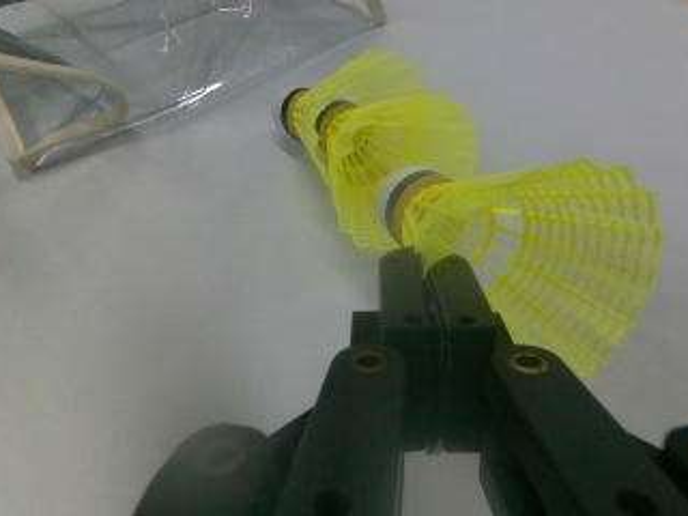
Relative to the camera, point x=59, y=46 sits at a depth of 372mm.
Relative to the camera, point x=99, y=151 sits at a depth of 276mm.
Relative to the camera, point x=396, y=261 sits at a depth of 110mm.
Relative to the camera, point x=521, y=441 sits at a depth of 59mm.
